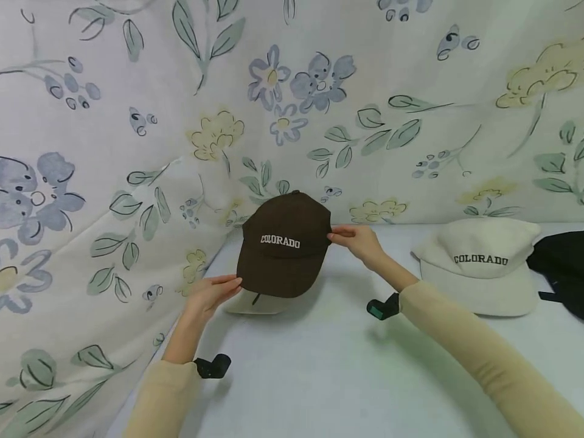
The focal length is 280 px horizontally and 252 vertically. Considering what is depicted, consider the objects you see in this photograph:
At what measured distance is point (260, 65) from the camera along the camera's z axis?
52.0cm

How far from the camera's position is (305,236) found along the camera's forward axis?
1.702ft

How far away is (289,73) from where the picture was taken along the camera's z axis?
48.9 centimetres

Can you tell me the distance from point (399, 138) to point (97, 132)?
0.513 metres

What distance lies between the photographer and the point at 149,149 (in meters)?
0.492

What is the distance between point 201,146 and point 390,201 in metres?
0.446

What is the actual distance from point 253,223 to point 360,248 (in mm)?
216

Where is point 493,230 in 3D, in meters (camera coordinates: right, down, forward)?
(0.372, 0.023, 0.539)

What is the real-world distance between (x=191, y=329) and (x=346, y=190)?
453 mm

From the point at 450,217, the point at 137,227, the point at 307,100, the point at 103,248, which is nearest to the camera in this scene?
the point at 103,248

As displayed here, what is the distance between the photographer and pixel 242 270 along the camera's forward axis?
535 mm

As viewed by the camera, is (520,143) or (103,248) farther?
(520,143)

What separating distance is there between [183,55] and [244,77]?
0.351 ft

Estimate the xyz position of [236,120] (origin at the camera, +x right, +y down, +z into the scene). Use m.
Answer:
(-0.109, -0.215, 0.558)

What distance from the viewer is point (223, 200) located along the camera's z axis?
2.208ft

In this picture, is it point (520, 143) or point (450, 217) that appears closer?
point (520, 143)

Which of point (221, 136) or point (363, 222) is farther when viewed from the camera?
point (363, 222)

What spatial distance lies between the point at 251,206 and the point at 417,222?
1.390 feet

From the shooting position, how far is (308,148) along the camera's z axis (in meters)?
0.615

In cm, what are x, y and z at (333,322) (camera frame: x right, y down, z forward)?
(7.6, 21.5, 53.2)

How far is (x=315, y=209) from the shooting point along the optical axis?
53.1 cm

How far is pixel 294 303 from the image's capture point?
1.911ft

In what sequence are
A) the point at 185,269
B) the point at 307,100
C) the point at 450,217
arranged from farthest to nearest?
the point at 450,217, the point at 185,269, the point at 307,100
